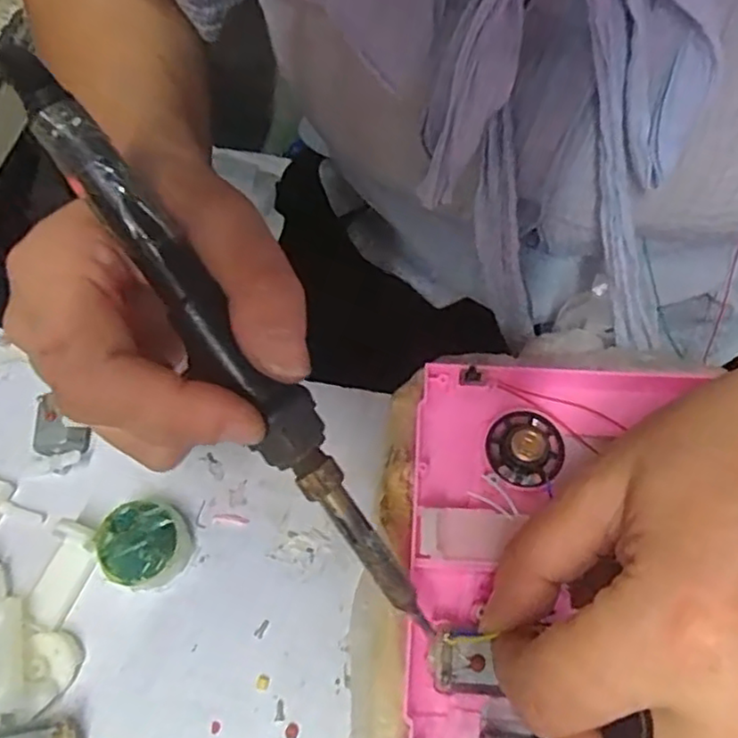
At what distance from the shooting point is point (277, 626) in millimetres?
256

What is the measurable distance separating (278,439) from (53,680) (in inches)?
5.73

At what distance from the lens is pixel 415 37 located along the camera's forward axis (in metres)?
0.207

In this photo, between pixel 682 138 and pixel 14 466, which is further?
pixel 14 466

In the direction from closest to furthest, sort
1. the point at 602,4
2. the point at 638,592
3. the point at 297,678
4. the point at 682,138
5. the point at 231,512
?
the point at 638,592
the point at 602,4
the point at 682,138
the point at 297,678
the point at 231,512

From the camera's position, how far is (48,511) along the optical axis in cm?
28.2

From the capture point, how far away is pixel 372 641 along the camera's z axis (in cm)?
22.0

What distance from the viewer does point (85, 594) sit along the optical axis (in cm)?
26.6

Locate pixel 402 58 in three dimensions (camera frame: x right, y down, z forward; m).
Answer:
(0.011, -0.099, 0.208)

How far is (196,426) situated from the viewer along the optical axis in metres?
0.165

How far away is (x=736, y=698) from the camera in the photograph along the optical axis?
13.1 centimetres

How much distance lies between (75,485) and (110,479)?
15mm

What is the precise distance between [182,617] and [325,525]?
0.213ft

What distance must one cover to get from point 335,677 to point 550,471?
0.111 m

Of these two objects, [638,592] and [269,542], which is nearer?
[638,592]

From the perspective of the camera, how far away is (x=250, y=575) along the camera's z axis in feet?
0.871

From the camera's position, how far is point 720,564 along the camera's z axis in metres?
0.137

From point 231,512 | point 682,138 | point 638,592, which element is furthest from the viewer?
point 231,512

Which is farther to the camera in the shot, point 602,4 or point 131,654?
point 131,654

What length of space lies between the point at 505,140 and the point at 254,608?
20.2 centimetres

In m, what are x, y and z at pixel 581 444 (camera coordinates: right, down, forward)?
(0.079, 0.028, 0.242)

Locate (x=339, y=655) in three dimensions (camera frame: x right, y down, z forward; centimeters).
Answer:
(-1.1, 10.9, 25.0)

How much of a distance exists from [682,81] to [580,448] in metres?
0.128
